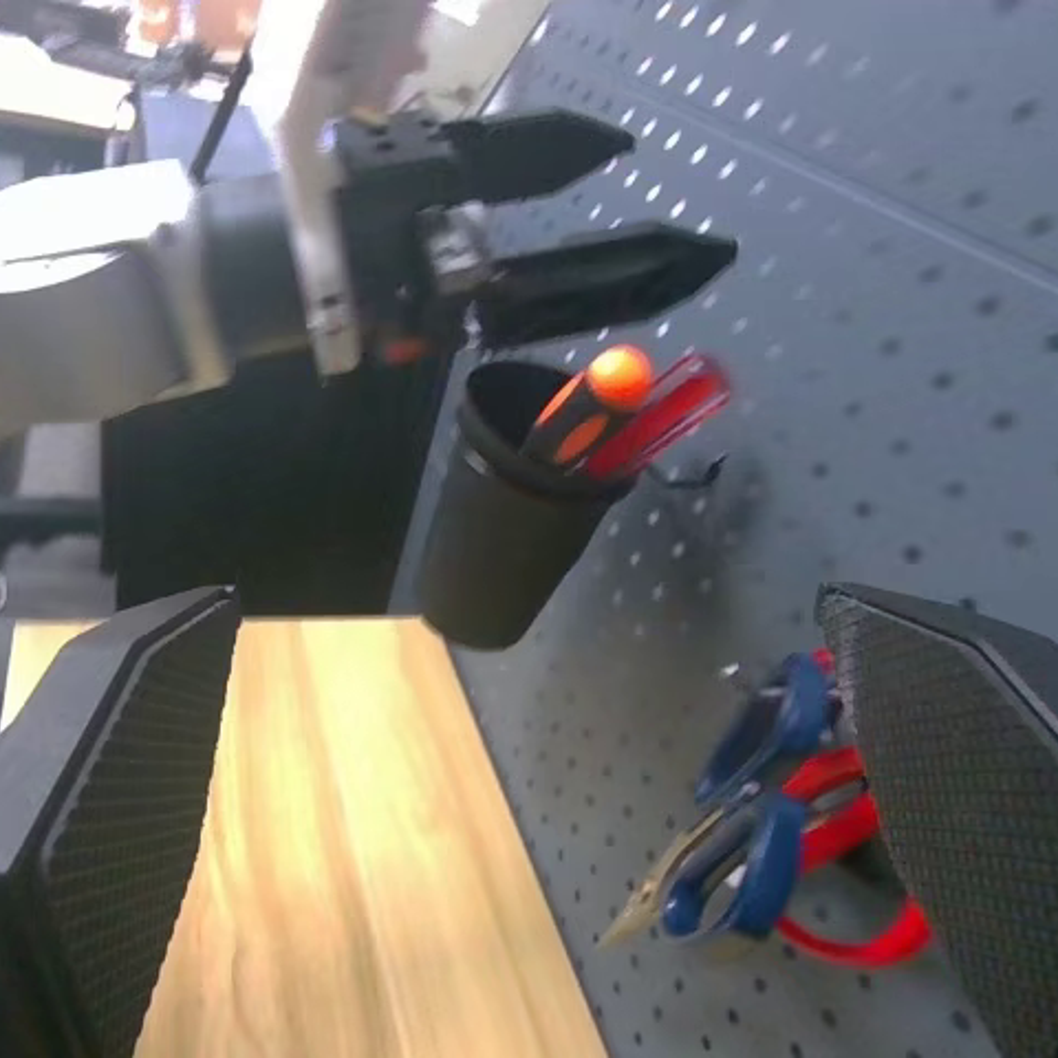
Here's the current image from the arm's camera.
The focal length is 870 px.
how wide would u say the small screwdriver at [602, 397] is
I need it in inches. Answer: 1 in
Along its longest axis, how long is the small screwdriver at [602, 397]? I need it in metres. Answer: 0.06 m
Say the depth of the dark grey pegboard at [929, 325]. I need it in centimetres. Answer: 28 cm
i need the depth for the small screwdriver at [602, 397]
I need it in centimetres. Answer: 30 cm
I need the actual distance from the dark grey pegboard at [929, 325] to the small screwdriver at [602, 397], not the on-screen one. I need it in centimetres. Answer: 11 cm
